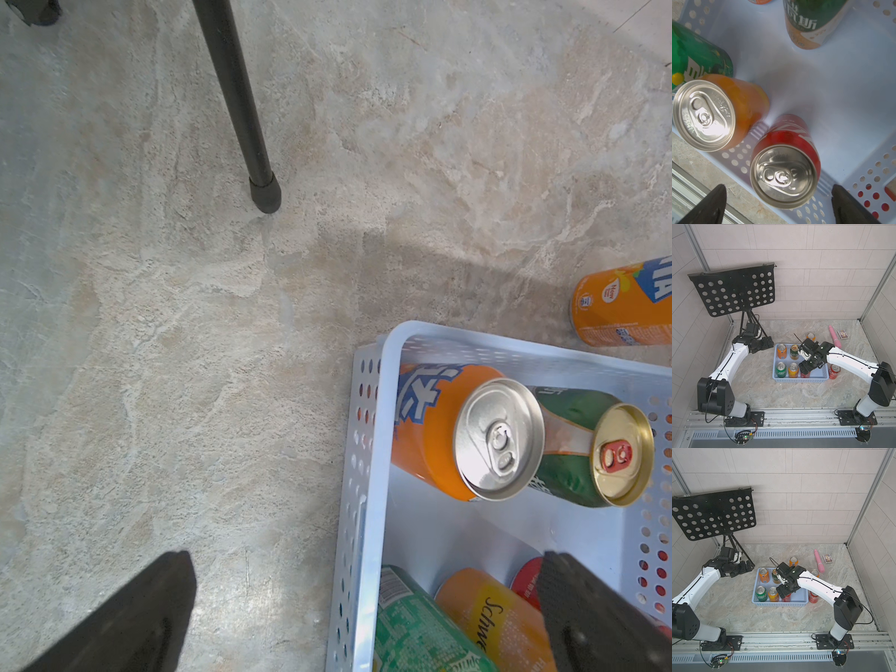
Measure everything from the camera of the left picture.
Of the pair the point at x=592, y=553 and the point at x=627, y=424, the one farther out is the point at x=592, y=553.
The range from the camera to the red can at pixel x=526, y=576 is 29.4 centimeters.
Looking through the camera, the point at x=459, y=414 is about 16.3 centimeters away.
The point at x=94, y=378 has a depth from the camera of 22.0 centimeters.
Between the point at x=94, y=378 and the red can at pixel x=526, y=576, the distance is 34.6 centimeters.
